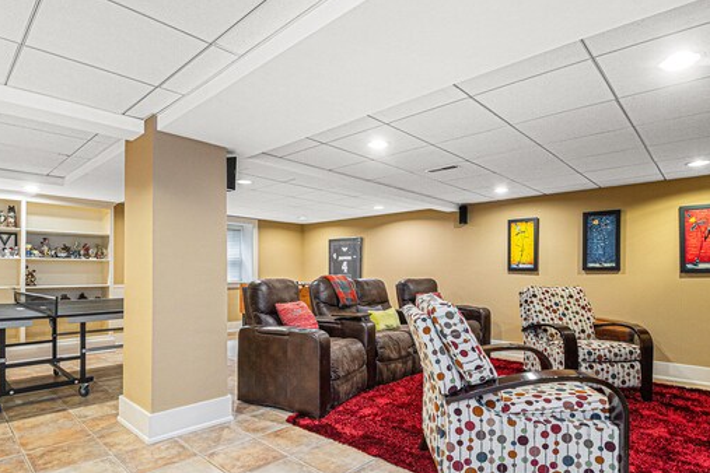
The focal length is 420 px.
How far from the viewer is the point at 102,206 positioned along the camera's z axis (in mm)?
6121

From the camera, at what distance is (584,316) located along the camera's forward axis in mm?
4461

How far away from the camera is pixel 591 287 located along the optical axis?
5.33 meters

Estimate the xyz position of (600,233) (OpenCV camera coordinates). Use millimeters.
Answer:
(2987, -31, 5287)

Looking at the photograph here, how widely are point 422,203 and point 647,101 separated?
144 inches

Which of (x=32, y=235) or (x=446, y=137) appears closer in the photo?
(x=446, y=137)

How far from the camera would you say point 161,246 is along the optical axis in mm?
2903

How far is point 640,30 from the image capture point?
1958 mm

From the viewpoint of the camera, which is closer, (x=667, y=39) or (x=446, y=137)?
(x=667, y=39)

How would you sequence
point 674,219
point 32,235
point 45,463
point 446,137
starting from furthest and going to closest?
1. point 32,235
2. point 674,219
3. point 446,137
4. point 45,463

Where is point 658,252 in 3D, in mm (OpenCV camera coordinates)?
(3429, 193, 4902)

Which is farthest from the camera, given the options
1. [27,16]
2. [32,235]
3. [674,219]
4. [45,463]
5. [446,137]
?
[32,235]

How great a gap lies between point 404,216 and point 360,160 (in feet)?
11.6

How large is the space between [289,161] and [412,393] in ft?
8.21

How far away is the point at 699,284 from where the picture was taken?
183 inches

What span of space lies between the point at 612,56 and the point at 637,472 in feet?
7.52

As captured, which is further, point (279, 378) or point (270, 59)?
point (279, 378)

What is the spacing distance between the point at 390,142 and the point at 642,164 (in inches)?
99.9

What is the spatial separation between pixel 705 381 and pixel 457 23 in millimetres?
4979

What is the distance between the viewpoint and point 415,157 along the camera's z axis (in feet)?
13.1

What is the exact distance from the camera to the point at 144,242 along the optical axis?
2958mm

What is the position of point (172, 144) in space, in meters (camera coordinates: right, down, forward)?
(-1.31, -0.65, 3.02)

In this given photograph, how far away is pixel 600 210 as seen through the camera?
17.5 feet
